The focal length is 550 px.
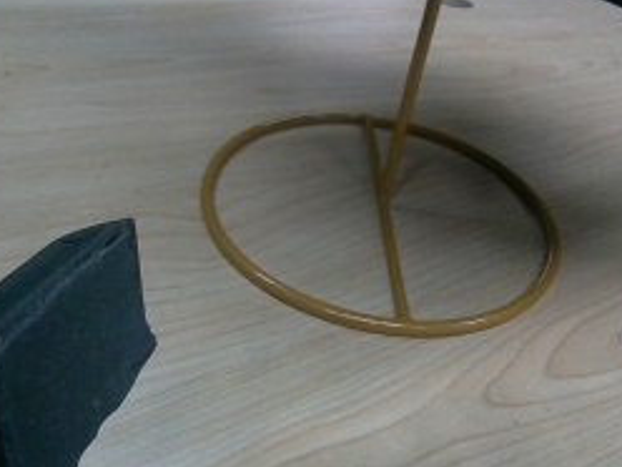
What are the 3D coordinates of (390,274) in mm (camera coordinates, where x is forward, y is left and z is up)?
(214, -31, -16)

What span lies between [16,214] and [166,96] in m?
0.122

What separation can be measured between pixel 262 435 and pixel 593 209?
0.209 meters

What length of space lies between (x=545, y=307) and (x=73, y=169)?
8.17 inches

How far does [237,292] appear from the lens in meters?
0.196

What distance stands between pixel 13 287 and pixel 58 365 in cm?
1.2

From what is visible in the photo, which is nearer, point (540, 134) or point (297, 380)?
point (297, 380)

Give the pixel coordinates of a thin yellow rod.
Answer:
[425, 41]

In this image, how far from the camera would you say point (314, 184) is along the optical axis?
25.9 cm

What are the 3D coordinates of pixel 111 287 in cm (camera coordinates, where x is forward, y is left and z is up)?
(8.3, 3.0, -0.8)

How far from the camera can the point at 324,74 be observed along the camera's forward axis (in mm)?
366

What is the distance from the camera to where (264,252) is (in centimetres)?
21.5

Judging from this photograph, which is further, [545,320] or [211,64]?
[211,64]

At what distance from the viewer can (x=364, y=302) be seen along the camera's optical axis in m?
0.200

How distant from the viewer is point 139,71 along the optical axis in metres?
0.332

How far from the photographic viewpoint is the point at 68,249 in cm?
8.1

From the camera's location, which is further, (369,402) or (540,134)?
(540,134)

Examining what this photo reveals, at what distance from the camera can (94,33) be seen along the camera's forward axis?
368 millimetres
